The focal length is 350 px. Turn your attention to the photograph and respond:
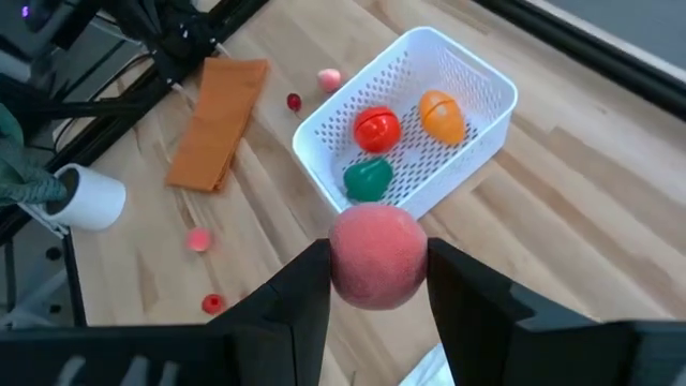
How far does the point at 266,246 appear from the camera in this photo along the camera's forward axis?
0.449 m

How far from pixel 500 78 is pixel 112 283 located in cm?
59.8

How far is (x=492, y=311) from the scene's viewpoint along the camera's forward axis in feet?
0.213

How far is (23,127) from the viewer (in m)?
0.549

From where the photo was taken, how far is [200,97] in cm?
58.9

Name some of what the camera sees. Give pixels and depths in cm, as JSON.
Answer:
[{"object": "pink-red ball", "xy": [377, 257], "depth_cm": 9.6}]

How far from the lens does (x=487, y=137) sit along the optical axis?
322 mm

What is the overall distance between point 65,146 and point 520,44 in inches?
32.21

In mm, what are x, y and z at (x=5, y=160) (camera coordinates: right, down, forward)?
(-445, -44, 447)

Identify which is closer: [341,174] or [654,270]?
[654,270]

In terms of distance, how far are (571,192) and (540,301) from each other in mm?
328

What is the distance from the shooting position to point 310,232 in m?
0.431

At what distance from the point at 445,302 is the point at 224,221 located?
45.0cm

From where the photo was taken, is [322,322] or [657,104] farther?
[657,104]

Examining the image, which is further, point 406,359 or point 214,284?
point 214,284

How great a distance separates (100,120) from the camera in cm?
66.8

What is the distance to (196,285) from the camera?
469 millimetres

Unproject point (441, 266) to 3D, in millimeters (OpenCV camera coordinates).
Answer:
(23, 19, 89)
